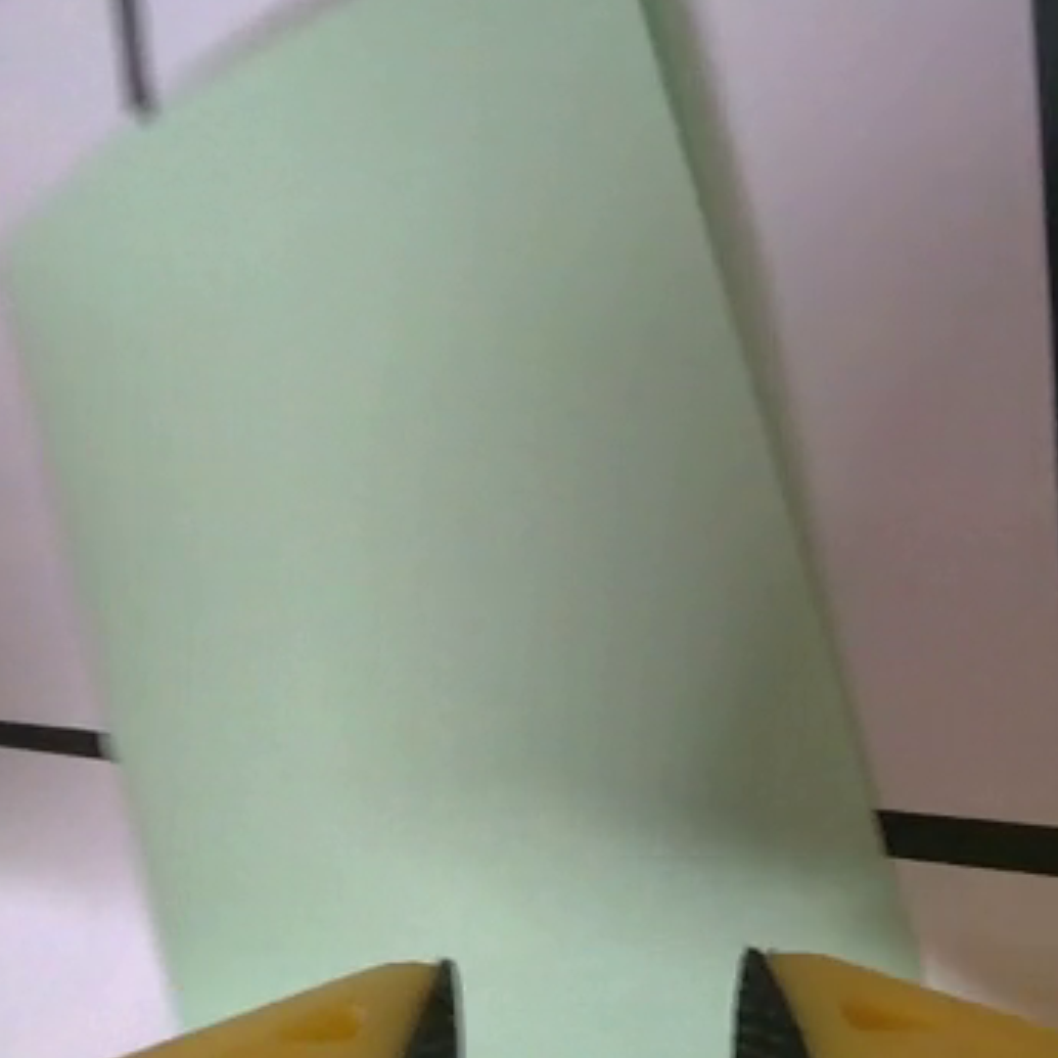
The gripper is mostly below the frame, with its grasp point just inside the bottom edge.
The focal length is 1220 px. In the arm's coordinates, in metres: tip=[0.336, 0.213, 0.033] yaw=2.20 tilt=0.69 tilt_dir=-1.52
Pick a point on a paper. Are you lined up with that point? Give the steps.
Paper: at (470, 660)
Where the gripper would land if lowered vertically: (728, 932)
Gap right in the picture: about -0.028 m
Gap up in the picture: about 0.023 m
Picture right, in the arm's axes = (cos(yaw), sin(yaw)) = (cos(2.20), sin(2.20)) = (-0.589, 0.808)
Picture up, in the arm's axes = (-sin(yaw), cos(yaw)) = (-0.808, -0.589)
Move = gap right * picture right + gap up * picture up = -0.028 * (-0.589, 0.808) + 0.023 * (-0.808, -0.589) = (-0.002, -0.036) m
Goal = tip + move = (0.336, 0.213) + (-0.002, -0.036) = (0.334, 0.177) m
Distance to move = sqrt((-0.002)^2 + (-0.036)^2) = 0.036 m
Lined up (within 0.02 m)? 0.036 >= 0.02, so no
